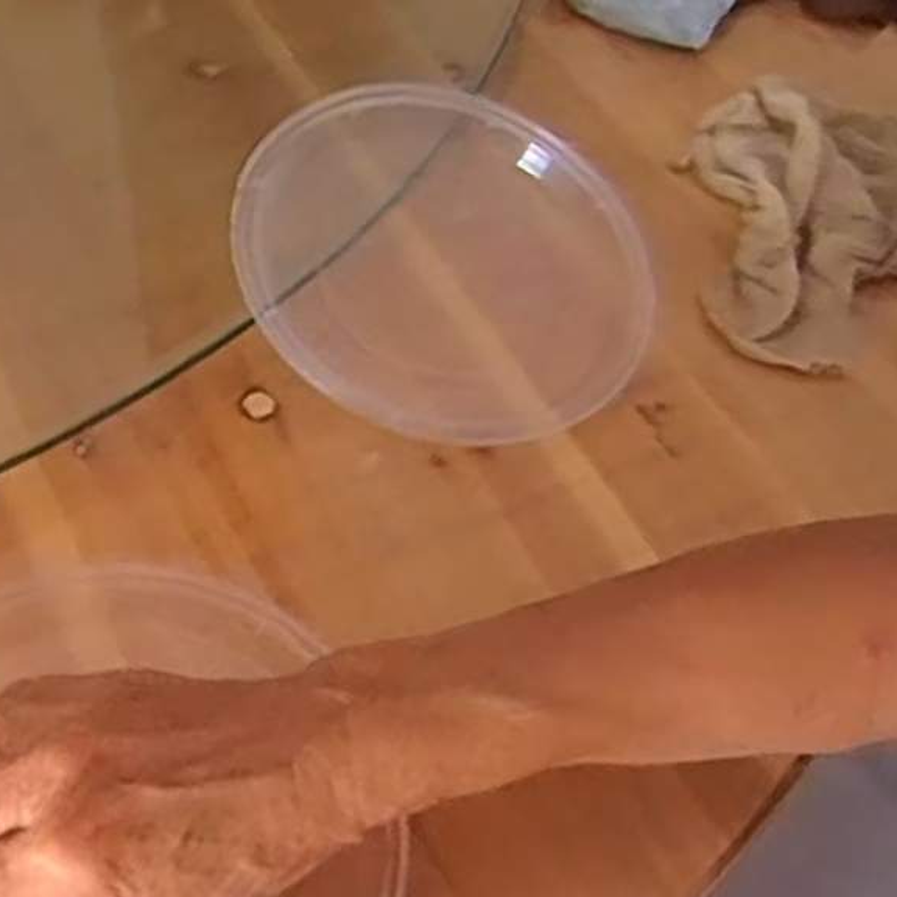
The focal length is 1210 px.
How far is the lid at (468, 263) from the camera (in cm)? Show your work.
Edge pixels: (233, 263), (652, 265)
Physical size ≈ 17.2 cm
Size in pixels = √((652 − 233)² + (265 − 263)²) = 419 px
Depth = focal length × physical size ÷ size in pixels = 1210 × 17.2 ÷ 419 = 49.7 cm
